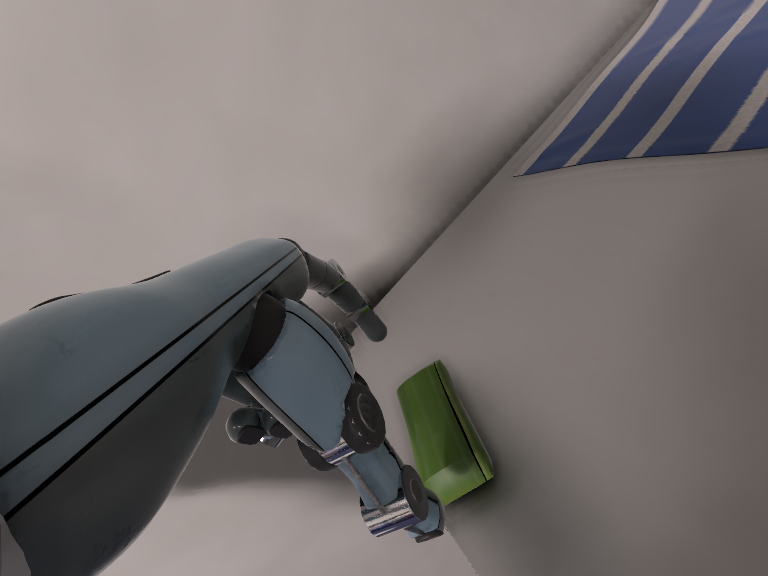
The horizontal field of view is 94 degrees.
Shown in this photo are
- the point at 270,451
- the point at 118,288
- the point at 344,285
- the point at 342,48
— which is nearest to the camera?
the point at 118,288

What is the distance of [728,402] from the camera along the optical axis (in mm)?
147

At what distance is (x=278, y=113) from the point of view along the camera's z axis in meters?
0.31

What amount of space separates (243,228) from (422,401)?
0.720 feet

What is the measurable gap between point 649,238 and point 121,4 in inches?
15.15

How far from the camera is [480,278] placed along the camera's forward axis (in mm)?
293

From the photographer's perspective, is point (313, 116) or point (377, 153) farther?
point (377, 153)

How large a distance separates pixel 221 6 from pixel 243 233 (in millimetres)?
173

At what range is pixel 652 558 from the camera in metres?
0.13

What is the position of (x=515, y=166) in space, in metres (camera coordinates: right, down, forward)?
(0.138, -0.127, 0.372)

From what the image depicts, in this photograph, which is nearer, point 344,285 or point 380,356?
point 344,285

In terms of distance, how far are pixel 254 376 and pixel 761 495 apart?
17.9 centimetres

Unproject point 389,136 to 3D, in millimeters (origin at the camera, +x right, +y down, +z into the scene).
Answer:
(5, -151, 354)

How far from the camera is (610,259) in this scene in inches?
8.93

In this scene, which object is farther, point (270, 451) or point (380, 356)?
point (270, 451)

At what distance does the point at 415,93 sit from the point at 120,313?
0.36 m

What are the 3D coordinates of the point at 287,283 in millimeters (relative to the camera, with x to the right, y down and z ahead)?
(-34, -2, 124)

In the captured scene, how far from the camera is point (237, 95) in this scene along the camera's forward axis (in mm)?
290

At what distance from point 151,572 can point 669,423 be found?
491 millimetres

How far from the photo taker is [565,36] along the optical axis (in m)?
0.41

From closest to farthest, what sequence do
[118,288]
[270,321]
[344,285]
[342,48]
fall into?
1. [118,288]
2. [270,321]
3. [344,285]
4. [342,48]

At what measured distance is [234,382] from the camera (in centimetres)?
16.8

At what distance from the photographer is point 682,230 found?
0.685 ft
